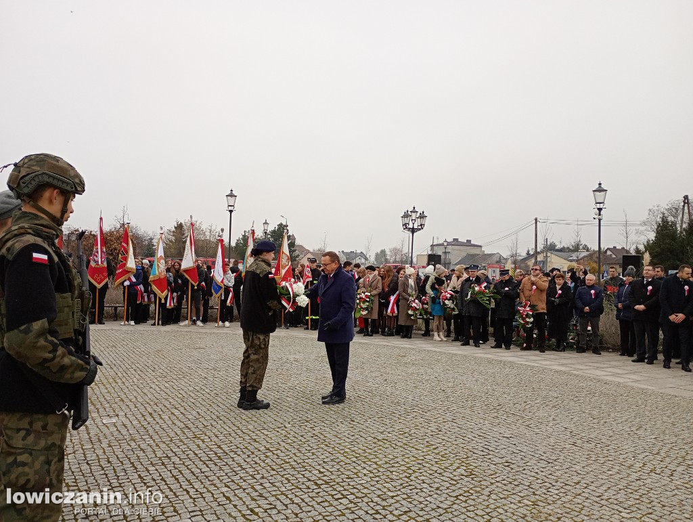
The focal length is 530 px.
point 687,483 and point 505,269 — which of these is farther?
point 505,269

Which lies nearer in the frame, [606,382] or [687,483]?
[687,483]

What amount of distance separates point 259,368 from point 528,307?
8.86 m

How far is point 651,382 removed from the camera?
959cm

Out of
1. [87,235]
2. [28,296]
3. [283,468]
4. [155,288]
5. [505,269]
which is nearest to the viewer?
[28,296]

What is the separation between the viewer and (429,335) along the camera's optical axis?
1628cm

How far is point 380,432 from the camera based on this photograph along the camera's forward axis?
19.3 feet

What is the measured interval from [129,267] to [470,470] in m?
15.2

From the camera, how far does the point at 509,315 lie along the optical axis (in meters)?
13.4

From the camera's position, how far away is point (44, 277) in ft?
8.55

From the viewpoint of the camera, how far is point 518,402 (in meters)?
7.55

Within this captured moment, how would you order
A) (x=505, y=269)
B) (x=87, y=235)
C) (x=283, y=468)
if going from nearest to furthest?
(x=283, y=468) → (x=505, y=269) → (x=87, y=235)

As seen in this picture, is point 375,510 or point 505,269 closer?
point 375,510

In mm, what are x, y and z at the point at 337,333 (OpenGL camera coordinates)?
(-127, -1005, -7309)

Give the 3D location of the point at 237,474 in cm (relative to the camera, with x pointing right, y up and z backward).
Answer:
(-95, -186, -458)

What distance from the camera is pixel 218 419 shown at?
633 cm

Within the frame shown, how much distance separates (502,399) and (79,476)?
560 cm

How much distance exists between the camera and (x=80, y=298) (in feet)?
9.59

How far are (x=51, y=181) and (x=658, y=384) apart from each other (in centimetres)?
1003

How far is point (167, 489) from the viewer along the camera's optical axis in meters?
4.23

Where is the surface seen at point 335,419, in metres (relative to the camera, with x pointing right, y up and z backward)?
(-0.14, -1.93, -6.43)

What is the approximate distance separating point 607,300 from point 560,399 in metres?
9.91

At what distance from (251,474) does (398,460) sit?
55.0 inches
